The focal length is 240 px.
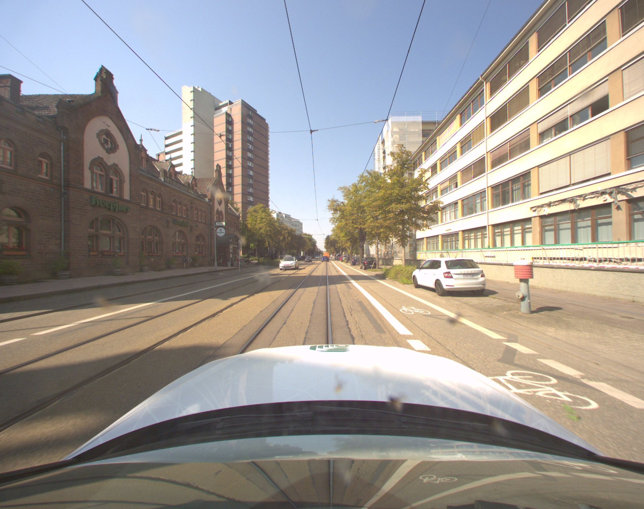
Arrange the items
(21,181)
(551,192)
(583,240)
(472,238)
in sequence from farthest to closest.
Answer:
(472,238), (551,192), (583,240), (21,181)

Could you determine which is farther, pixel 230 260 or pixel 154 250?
pixel 230 260

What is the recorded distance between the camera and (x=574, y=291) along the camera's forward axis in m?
8.66

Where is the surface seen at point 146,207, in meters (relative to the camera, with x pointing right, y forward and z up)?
(-14.70, 20.57, 3.92)

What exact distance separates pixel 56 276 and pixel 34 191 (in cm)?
447

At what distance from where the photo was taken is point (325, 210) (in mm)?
33124

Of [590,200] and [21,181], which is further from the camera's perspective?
[590,200]

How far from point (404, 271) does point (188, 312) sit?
38.4 ft

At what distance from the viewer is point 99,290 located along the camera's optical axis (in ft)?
38.6

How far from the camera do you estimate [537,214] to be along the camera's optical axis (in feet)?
66.7

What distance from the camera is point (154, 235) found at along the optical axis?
854 inches

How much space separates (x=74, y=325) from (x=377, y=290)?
31.6ft

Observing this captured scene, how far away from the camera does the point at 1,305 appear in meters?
8.04

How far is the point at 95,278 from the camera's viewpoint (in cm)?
1458

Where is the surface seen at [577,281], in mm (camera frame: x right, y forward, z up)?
(9163, 8567, -955)

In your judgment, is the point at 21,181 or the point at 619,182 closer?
the point at 21,181

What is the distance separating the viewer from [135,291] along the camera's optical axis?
38.1 feet

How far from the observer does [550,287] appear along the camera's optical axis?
961cm

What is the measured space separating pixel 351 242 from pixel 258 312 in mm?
42286

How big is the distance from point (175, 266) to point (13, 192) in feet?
42.7

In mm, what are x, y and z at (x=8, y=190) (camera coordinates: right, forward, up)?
(-14823, 11712, 2976)

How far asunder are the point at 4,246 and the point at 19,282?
1.79 metres

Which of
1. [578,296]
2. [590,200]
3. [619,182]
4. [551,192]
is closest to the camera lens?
[578,296]
